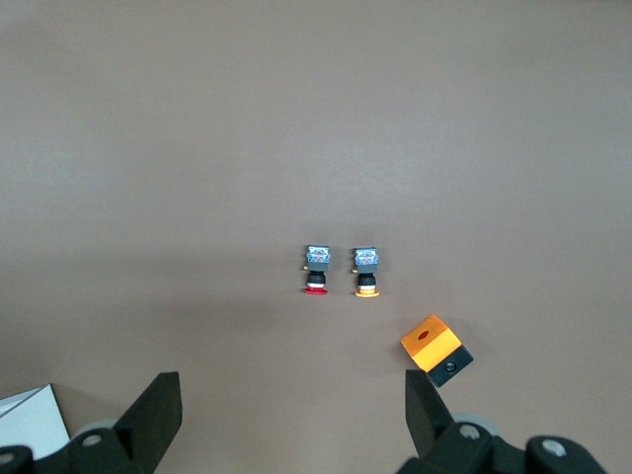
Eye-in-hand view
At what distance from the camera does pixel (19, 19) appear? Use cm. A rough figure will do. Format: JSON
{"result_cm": 58}
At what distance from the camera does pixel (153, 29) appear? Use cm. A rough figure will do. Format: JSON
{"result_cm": 59}
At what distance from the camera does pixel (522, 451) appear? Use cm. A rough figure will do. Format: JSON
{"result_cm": 10}
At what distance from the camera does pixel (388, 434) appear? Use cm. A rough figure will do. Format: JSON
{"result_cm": 66}
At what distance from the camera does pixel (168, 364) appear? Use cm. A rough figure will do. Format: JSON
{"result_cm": 63}
